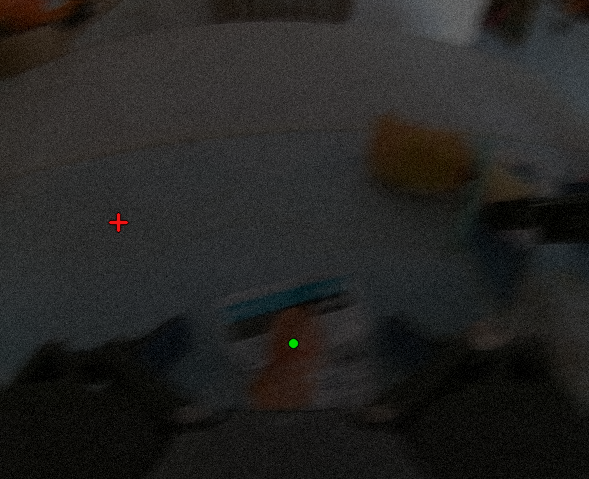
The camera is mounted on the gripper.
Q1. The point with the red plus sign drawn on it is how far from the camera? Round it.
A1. 0.19 meters

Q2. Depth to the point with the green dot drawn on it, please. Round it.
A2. 0.14 meters

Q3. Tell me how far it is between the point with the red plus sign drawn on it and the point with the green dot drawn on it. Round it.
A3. 0.14 meters

